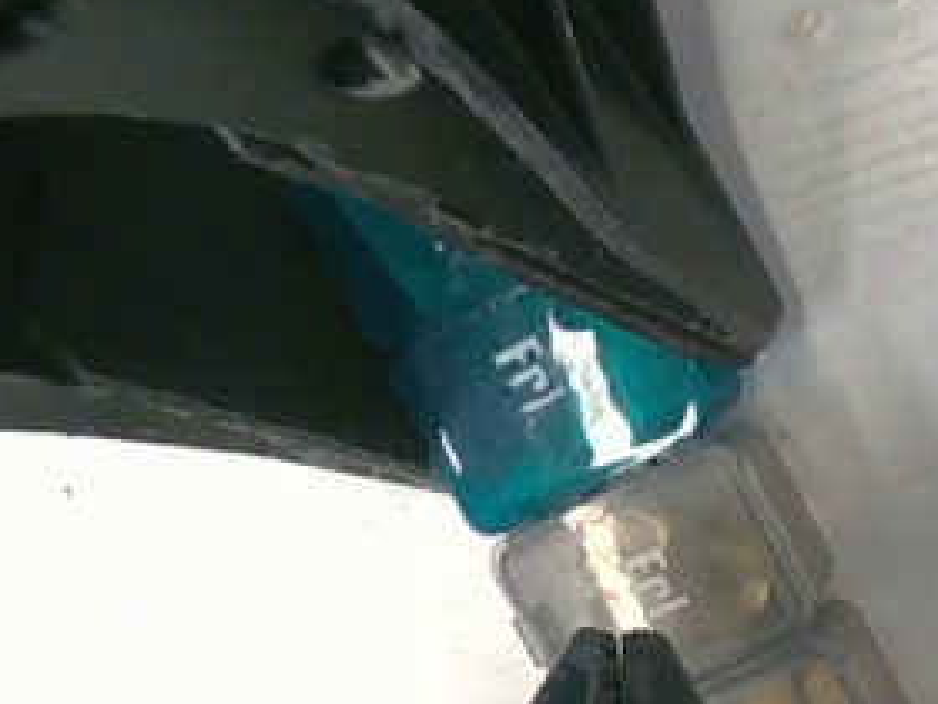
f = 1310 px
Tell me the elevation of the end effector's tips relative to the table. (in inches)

1.8 in

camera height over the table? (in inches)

6.9 in

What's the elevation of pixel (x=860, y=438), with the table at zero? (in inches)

0.0 in

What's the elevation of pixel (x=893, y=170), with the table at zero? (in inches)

0.0 in

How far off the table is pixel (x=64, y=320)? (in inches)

2.7 in

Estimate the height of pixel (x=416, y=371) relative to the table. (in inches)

1.0 in

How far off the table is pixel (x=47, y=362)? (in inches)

2.8 in

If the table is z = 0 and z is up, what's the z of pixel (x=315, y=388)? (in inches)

1.4 in

